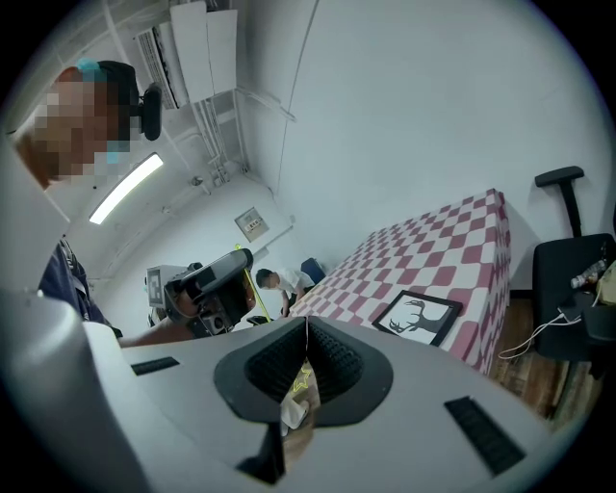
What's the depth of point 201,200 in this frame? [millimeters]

2483 mm.

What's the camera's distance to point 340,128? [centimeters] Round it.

87 cm.

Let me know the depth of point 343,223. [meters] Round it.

1.61 m.

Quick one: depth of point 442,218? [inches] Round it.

23 in.

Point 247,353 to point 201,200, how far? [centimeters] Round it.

334 cm.

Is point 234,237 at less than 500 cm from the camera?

Yes.

